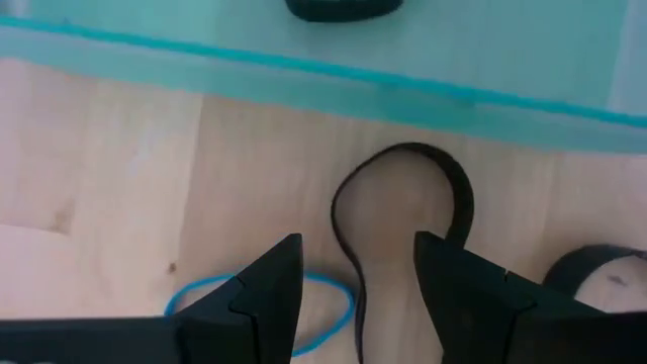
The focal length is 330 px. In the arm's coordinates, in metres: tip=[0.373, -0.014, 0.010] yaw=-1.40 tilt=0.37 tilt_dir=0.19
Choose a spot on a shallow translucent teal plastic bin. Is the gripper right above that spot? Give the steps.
Shallow translucent teal plastic bin: pixel (518, 71)
Where the gripper would land: (352, 234)
Offset right in the image ~ 0.065 m
Offset up in the image ~ 0.063 m
Image right, in the arm's axes = (cos(yaw), sin(yaw)) = (cos(-1.40), sin(-1.40)) = (0.170, -0.985)
Image up, in the arm's axes = (-sin(yaw), cos(yaw)) = (0.985, 0.170)
Move = offset right * image right + offset up * image up = 0.065 * (0.170, -0.985) + 0.063 * (0.985, 0.170) = (0.073, -0.053) m
Goal = tip + move = (0.373, -0.014) + (0.073, -0.053) = (0.446, -0.067) m
Length of the move = sqrt(0.073**2 + (-0.053)**2) = 0.090 m
Lined up (within 0.02 m)? 0.090 >= 0.02, so no
